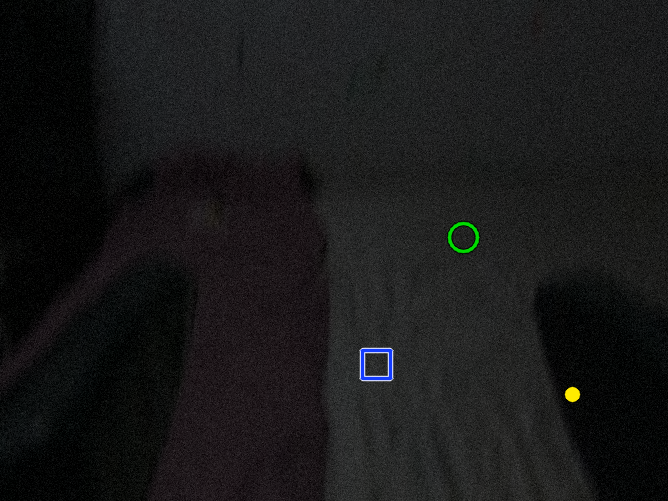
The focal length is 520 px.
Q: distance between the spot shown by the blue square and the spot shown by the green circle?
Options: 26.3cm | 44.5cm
44.5cm

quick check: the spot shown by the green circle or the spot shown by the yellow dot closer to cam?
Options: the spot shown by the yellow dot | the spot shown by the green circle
the spot shown by the yellow dot

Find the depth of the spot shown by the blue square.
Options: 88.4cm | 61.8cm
61.8cm

